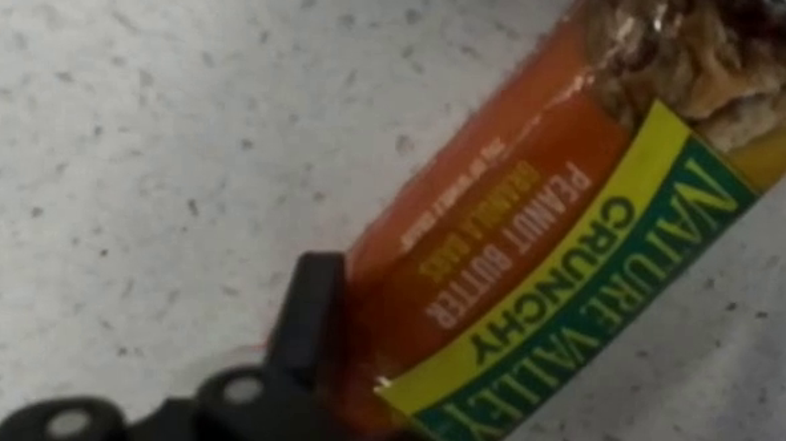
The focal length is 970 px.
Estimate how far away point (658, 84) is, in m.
0.151
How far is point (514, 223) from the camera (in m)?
0.157
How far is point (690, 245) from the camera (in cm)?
16.1
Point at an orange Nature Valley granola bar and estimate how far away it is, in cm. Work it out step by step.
Pixel: (673, 97)
Endpoints: (478, 110), (645, 302)
Size in pixels = √((645 - 478)² + (302 - 110)²) = 254 px
True size ≈ 4.3 cm
Depth = focal length × true size / size in pixels = 970 × 4.3 / 254 = 16.4 cm
